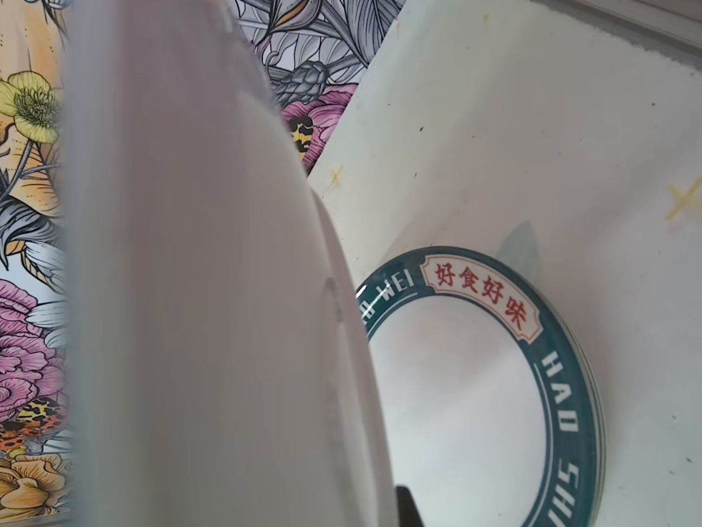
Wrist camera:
Prompt: What's the depth of point (501, 489) in this frame, in millimeters? Just the number.
Response: 191

Prompt: What's the depth of point (430, 204) in this frame, in millimeters? Just the number.
Response: 300

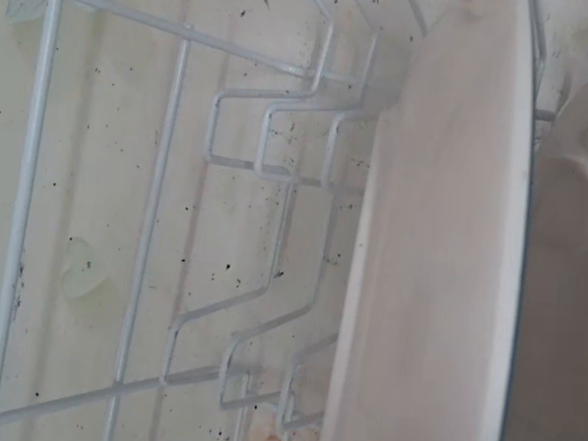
Prompt: What's the depth of point (157, 153) in this frame, in millimeters? Just the number.
Response: 349

Prompt: What's the depth of point (222, 117) in this frame, in millimeters? Just the number.
Response: 330

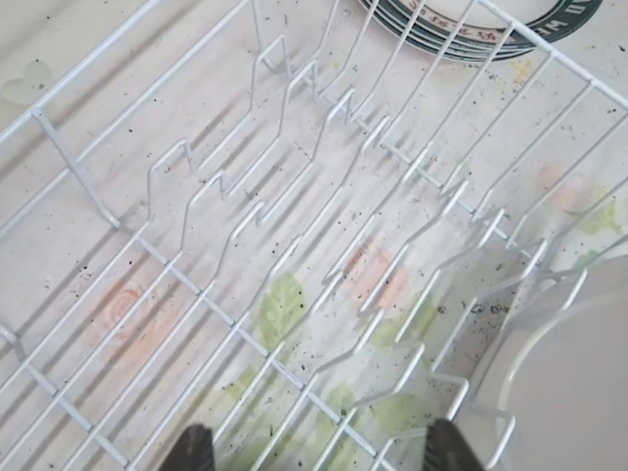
Prompt: What's the depth of point (301, 348) in this frame, in millimeters? Just the number.
Response: 348

Prompt: What's the depth of point (183, 249) in this frame, in millimeters? Just the number.
Response: 349

